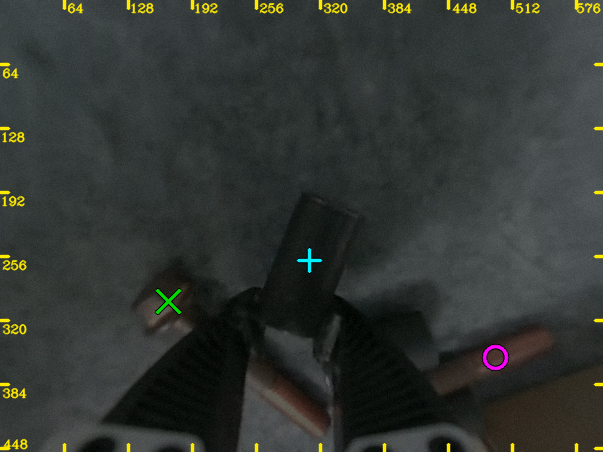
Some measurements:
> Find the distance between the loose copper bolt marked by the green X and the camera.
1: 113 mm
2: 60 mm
1
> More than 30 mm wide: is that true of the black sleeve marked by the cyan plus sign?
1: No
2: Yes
1
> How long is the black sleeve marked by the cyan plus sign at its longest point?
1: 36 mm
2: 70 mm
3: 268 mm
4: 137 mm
1
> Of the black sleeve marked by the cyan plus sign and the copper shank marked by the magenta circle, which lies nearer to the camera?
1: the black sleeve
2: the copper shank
1
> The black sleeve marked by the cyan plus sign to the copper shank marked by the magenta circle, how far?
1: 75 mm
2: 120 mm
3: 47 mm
1
